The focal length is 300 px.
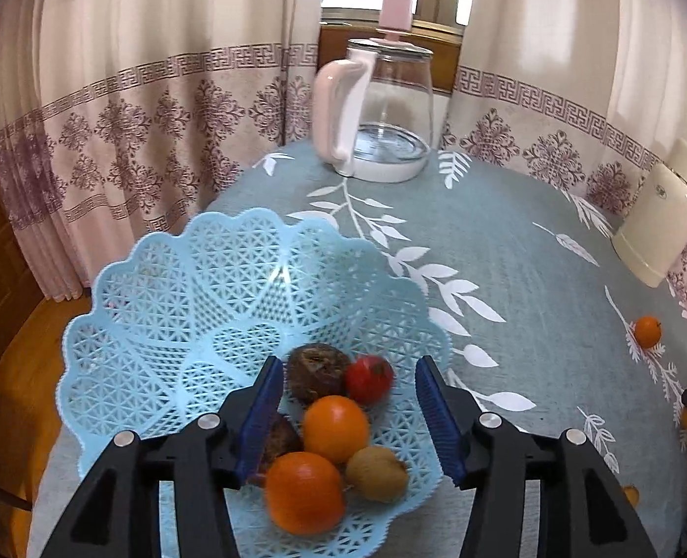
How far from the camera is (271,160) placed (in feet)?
1.335

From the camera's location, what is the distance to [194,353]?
0.180 meters

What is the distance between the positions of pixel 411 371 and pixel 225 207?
0.836ft

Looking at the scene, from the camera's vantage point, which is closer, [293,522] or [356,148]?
[293,522]

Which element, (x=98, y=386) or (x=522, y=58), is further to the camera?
(x=522, y=58)

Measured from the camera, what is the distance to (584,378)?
0.631 feet

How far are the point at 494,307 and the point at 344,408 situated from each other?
6.78 inches

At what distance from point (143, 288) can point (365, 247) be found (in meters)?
0.151

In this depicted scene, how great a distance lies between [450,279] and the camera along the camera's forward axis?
10.32 inches

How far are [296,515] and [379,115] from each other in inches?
16.36

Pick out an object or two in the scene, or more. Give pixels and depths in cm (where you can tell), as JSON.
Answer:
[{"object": "glass kettle", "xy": [384, 112]}, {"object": "light blue lattice basket", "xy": [168, 319], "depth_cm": 17.8}, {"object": "red fruit", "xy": [368, 379], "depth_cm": 15.3}, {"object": "tan round fruit", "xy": [377, 473], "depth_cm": 10.8}]

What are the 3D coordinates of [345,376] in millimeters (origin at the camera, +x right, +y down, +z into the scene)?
(1, 54, 162)

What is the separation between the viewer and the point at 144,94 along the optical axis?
1.545 ft

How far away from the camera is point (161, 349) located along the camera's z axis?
0.551ft

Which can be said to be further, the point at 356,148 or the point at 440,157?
the point at 440,157

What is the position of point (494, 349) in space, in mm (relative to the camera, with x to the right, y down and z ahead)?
(119, 55, 212)

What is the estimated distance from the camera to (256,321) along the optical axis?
0.207m

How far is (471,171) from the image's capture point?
0.435 meters
